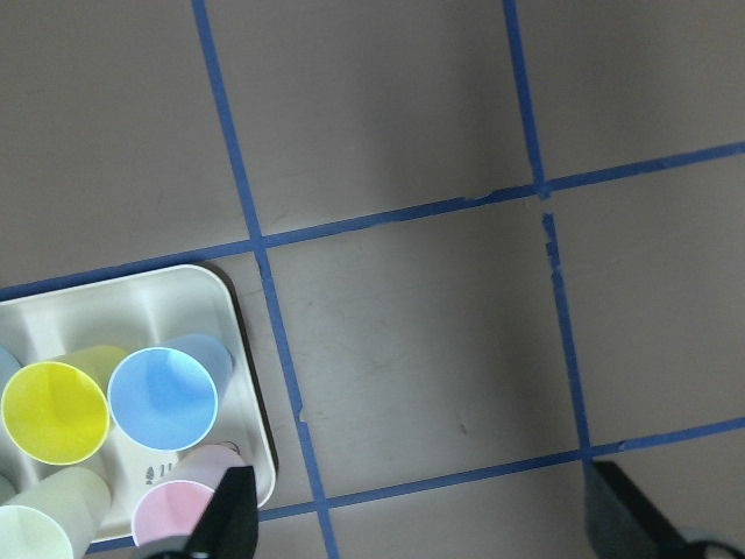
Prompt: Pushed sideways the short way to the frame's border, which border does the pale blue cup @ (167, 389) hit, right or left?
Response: left

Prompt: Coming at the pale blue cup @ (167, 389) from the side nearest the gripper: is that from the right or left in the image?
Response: right

